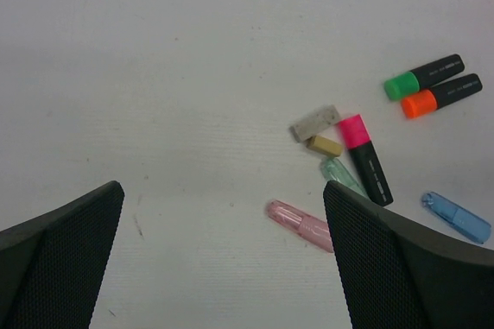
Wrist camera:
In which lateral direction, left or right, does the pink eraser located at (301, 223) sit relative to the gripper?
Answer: right
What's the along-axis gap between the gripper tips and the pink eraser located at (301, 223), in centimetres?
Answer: 9.5
